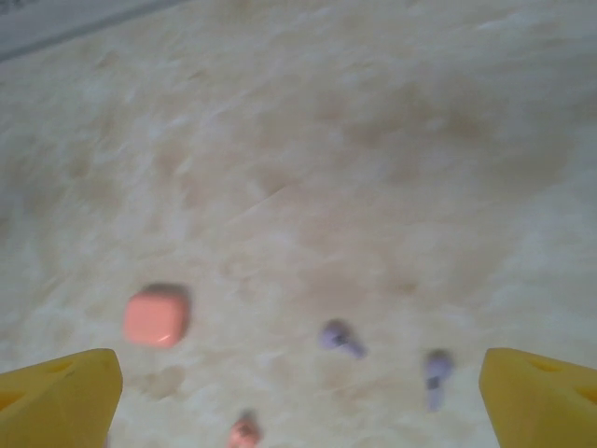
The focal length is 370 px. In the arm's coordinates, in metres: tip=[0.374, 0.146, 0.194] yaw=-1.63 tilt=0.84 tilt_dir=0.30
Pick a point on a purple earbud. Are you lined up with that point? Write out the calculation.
Purple earbud: pixel (438, 363)
Going straight down, the gripper lands at: (396, 354)
Error right in the image ≈ 0.027 m
Error up in the image ≈ -0.006 m
Image right, in the arm's axes = (cos(yaw), sin(yaw)) = (cos(-1.63), sin(-1.63)) = (-0.059, -0.998)
Image up, in the arm's axes = (-sin(yaw), cos(yaw)) = (0.998, -0.059)
Move = error right × image right + error up × image up = 0.027 × (-0.059, -0.998) + (-0.006) × (0.998, -0.059) = (-0.008, -0.027) m
New position = tip + move = (0.374, 0.146) + (-0.008, -0.027) = (0.366, 0.119) m
Distance to move = √((-0.008)² + (-0.027)²) = 0.028 m
Lined up (within 0.02 m)? 0.028 ≥ 0.02, so no
